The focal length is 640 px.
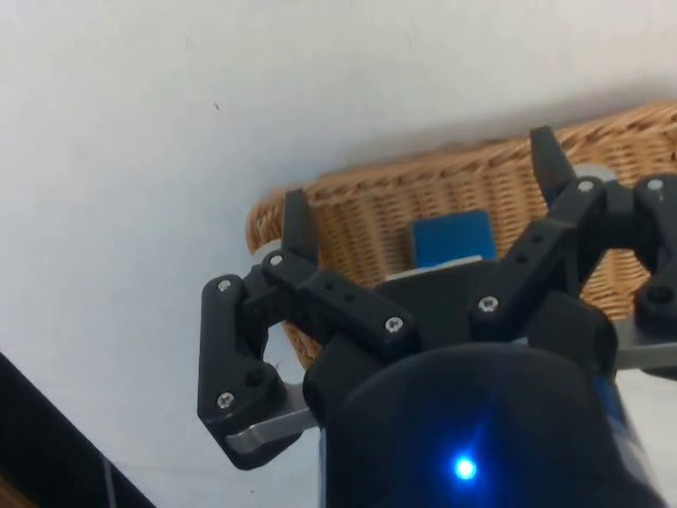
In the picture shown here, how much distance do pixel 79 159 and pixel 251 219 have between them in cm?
14.1

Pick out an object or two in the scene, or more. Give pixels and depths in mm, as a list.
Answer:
- basket [349, 221]: 444 mm
- cube [454, 236]: 418 mm

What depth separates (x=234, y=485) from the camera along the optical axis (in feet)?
2.29

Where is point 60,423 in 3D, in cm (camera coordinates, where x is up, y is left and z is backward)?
(-17.5, 31.0, -71.8)

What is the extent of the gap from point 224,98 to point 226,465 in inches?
16.33

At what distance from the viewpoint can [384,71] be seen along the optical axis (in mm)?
386

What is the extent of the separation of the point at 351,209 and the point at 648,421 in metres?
0.35

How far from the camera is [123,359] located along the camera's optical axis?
573mm

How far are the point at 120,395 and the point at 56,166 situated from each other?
24.9 centimetres

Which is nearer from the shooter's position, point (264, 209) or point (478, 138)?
point (264, 209)

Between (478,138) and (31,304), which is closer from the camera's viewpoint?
(478,138)

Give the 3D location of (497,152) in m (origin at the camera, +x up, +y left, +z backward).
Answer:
(0.062, -0.086, -0.355)

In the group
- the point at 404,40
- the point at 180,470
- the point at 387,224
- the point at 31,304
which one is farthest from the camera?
the point at 180,470

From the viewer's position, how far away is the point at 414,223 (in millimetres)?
434

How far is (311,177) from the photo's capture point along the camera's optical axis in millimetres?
437

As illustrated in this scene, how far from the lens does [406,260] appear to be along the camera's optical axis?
0.46 metres

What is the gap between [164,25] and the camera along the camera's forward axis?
37.6 centimetres

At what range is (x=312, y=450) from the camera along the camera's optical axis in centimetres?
64.7
